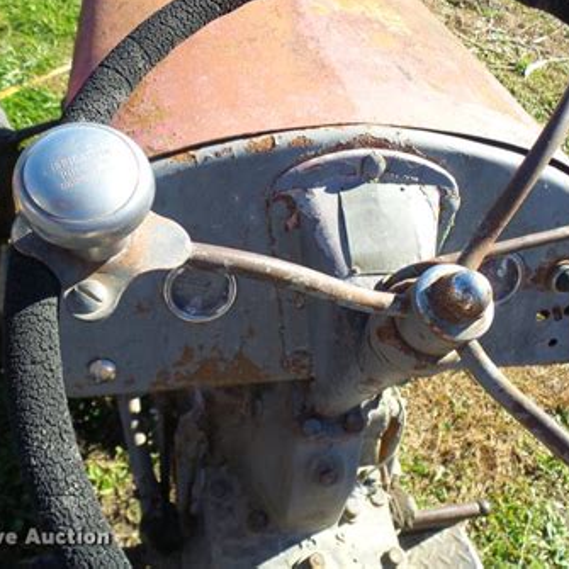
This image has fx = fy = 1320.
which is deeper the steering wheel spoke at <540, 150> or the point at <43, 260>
The steering wheel spoke at <540, 150>
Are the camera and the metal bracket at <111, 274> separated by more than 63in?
No
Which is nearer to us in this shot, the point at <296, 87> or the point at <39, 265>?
The point at <39, 265>
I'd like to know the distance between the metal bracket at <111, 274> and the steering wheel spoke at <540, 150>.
Around 11.0in
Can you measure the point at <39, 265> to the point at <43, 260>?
Around 0.8in
